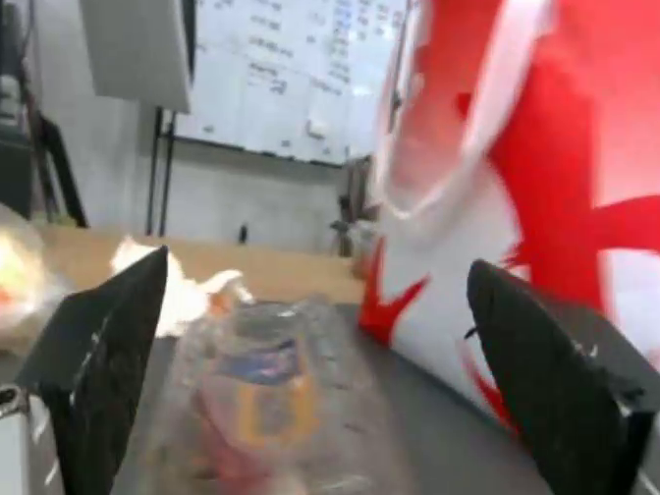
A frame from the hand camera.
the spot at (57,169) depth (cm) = 219
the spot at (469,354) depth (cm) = 38
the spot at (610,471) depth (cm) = 9
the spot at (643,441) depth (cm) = 9
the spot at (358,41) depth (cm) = 328
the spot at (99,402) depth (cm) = 9
